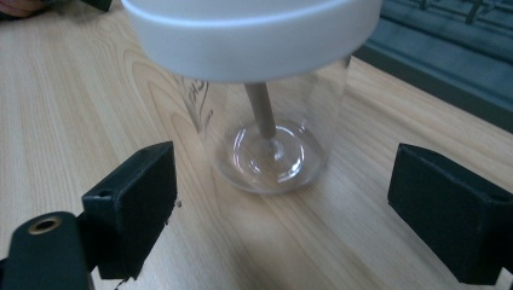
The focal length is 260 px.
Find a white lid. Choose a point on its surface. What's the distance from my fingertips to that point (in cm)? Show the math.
Where the fingertips would meet: at (276, 160), depth ~ 11.2 cm
White lid: at (222, 40), depth ~ 6.2 cm
Forward = object depth - fingertip depth = 6.2 - 11.2 = -5.0 cm
Right of the fingertips ~ -1.7 cm
Down from the fingertips ~ -3.1 cm
Distance = sqrt(forward**2 + right**2 + down**2) = sqrt((-5.0)**2 + (-1.7)**2 + (-3.1)**2) = 6.1 cm
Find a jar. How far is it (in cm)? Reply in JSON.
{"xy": [255, 54], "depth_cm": 6.4}
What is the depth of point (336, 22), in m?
0.064
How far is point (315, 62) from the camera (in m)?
0.069
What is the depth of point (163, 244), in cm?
13.4
